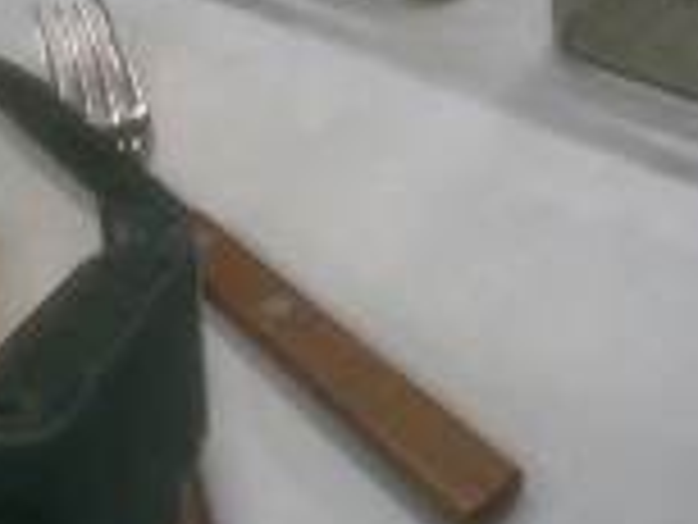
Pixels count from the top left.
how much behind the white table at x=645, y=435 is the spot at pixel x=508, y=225 37 millimetres
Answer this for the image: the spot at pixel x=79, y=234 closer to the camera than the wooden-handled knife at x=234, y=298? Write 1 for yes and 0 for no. 0
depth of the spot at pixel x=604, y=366 198 millimetres
